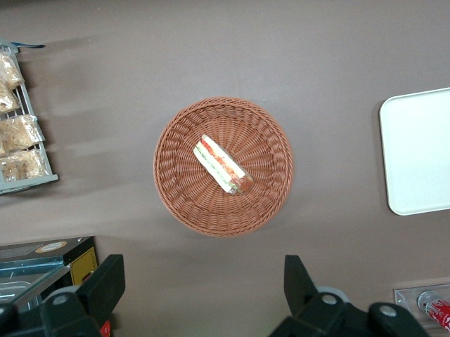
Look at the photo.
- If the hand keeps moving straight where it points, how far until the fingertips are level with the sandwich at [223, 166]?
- 14.2 in
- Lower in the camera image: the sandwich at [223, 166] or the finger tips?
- the finger tips
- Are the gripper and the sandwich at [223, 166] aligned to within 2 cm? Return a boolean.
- true
